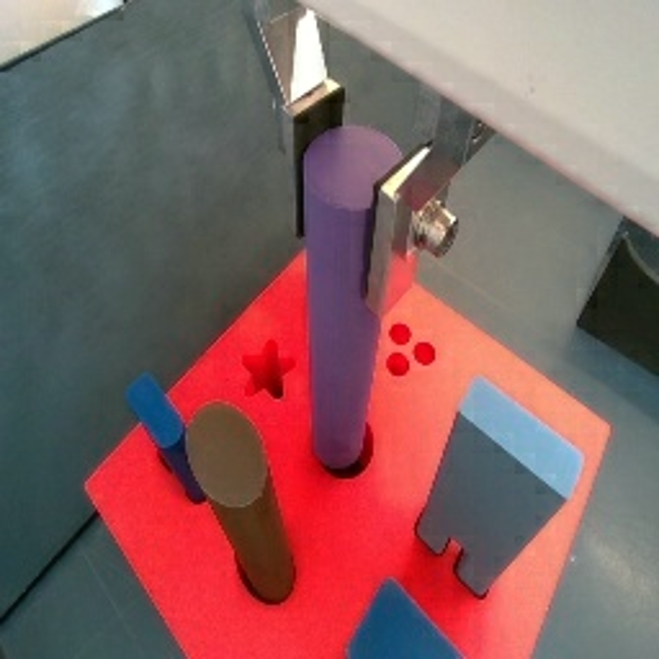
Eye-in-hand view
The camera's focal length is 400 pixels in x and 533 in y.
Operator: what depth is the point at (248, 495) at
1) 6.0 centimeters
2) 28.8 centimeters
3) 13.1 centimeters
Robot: 3)
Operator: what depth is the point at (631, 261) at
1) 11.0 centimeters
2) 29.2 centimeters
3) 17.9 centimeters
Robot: 2)
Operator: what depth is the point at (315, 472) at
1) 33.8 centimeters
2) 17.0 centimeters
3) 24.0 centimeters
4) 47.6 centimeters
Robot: 3)
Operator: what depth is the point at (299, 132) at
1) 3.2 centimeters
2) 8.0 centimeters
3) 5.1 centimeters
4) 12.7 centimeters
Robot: 4)
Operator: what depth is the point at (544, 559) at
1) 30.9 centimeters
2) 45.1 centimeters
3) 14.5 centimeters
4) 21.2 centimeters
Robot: 4)
